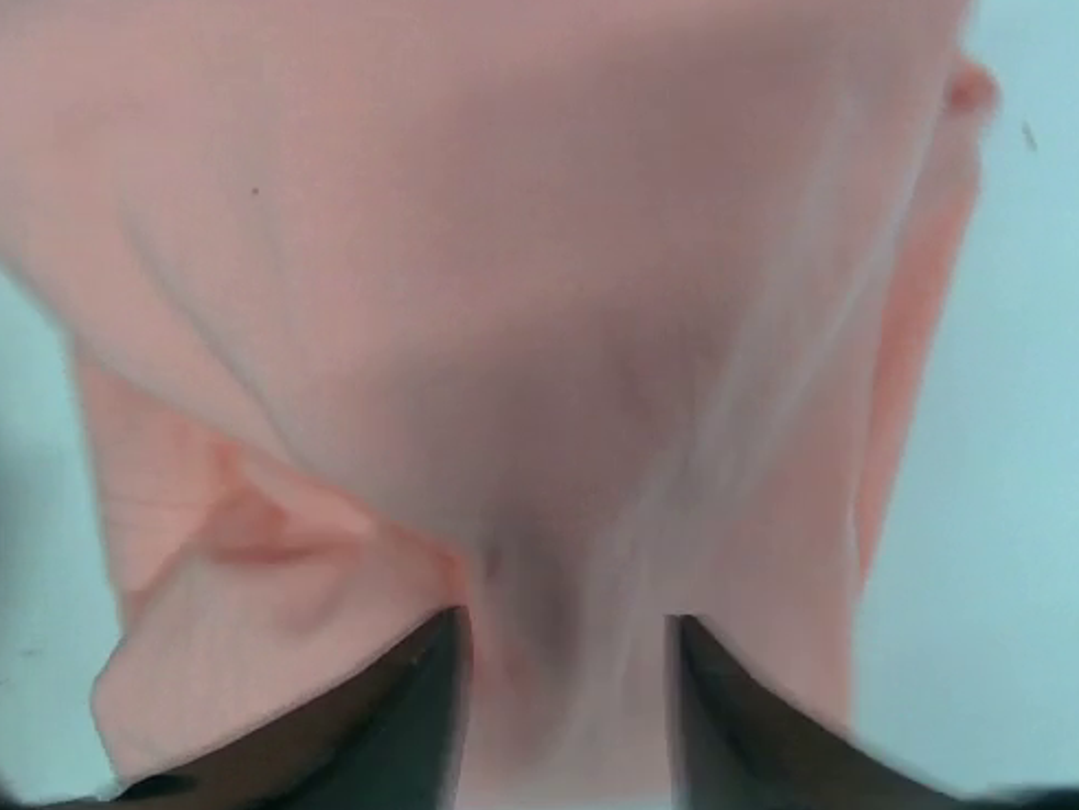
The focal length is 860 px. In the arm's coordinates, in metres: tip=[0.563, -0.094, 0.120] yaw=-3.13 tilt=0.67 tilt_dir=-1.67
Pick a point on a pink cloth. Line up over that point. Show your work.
Pink cloth: pixel (516, 306)
Spot straight below the gripper: (552, 538)
Gap right in the picture ≈ -0.008 m
Gap up in the picture ≈ 0.056 m
Picture right, in the arm's axes = (cos(yaw), sin(yaw)) = (cos(-3.13), sin(-3.13)) = (-1.000, -0.012)
Picture up, in the arm's axes = (-sin(yaw), cos(yaw)) = (0.012, -1.000)
Move = gap right × picture right + gap up × picture up = -0.008 × (-1.000, -0.012) + 0.056 × (0.012, -1.000) = (0.009, -0.056) m
Target = tip + move = (0.563, -0.094) + (0.009, -0.056) = (0.572, -0.150) m
Length of the move = √(0.009² + (-0.056)²) = 0.057 m
Lined up before the move (within 0.02 m)? 0.057 ≥ 0.02, so no
